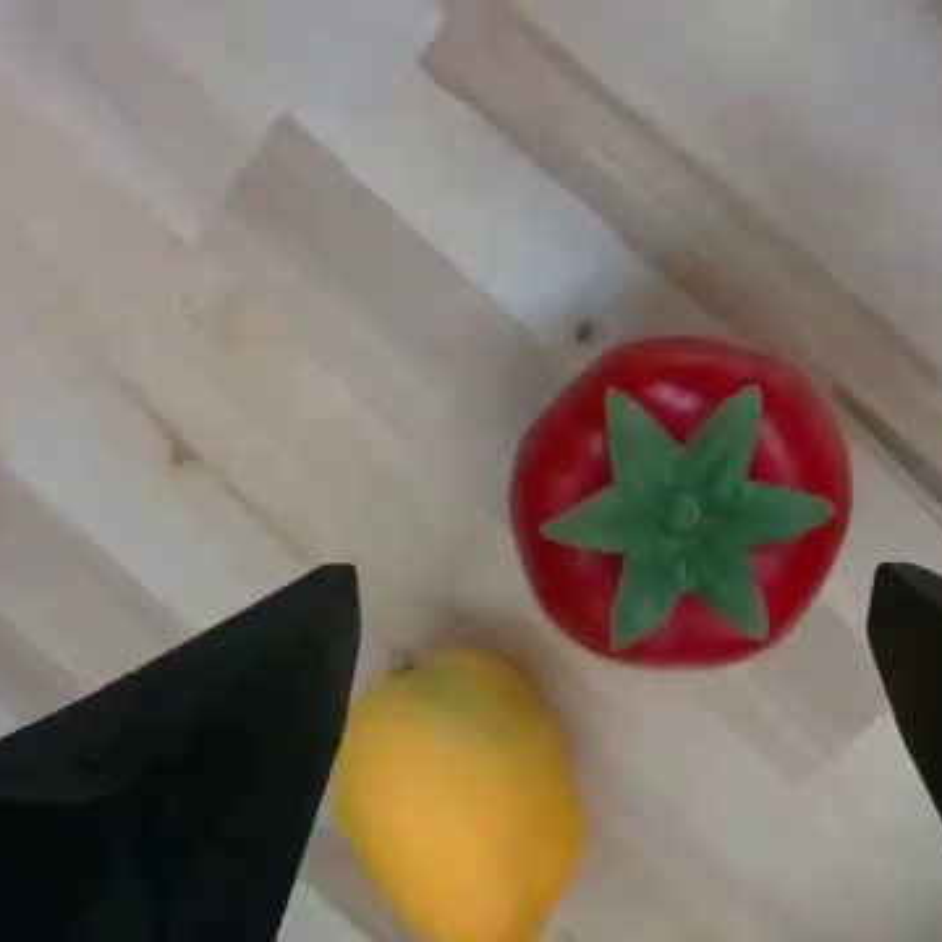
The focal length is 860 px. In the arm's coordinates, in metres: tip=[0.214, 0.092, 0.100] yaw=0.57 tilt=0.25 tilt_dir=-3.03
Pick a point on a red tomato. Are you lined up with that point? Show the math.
Red tomato: at (684, 498)
Going straight down, the gripper lands at: (678, 504)
Offset right in the image ≈ 0.001 m
Offset up in the image ≈ 0.000 m
Image right, in the arm's axes = (cos(yaw), sin(yaw)) = (cos(0.57), sin(0.57)) = (0.842, 0.540)
Image up, in the arm's axes = (-sin(yaw), cos(yaw)) = (-0.540, 0.842)
Move = offset right × image right + offset up × image up = 0.001 × (0.842, 0.540) + 0.000 × (-0.540, 0.842) = (0.001, 0.001) m
Target = tip + move = (0.214, 0.092) + (0.001, 0.001) = (0.215, 0.093) m
Distance to move = √(0.001² + 0.001²) = 0.001 m
Lined up (within 0.02 m)? 0.001 < 0.02, so yes
